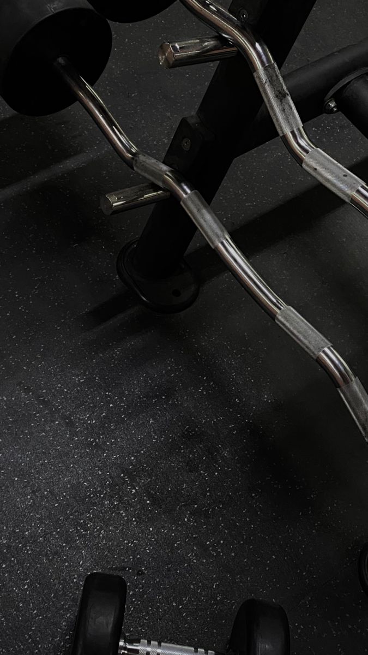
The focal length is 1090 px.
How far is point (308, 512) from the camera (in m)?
1.87
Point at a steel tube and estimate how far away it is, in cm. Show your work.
Position in the image: (195, 52)
Endpoints: (158, 55), (236, 48)
Span in pixels = √((236 - 158)² + (55 - 48)²) = 78 px
Real span ≈ 11.3 cm
Depth = focal length × real span / span in pixels = 1090 × 11.3 / 78 = 157.9 cm
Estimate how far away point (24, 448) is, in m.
1.85
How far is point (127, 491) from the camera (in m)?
1.84
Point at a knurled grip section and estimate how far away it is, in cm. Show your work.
Position in the image: (277, 99)
Endpoints: (264, 66), (291, 131)
Span in pixels = √((291 - 264)² + (131 - 66)²) = 70 px
Real span ≈ 10.2 cm
Depth = focal length × real span / span in pixels = 1090 × 10.2 / 70 = 158.8 cm
